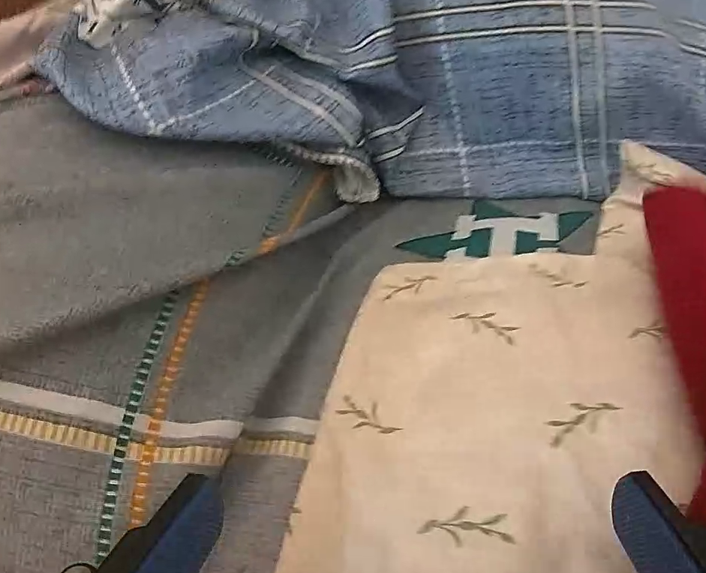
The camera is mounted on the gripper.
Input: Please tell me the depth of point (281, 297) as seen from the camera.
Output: 19.5 cm
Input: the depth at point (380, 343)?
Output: 17.9 cm
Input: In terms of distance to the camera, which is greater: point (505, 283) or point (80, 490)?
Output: Point (505, 283)
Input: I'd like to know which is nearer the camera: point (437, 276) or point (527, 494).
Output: Point (527, 494)
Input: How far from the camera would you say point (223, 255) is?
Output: 18.0 cm
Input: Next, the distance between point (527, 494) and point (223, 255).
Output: 13.9 cm
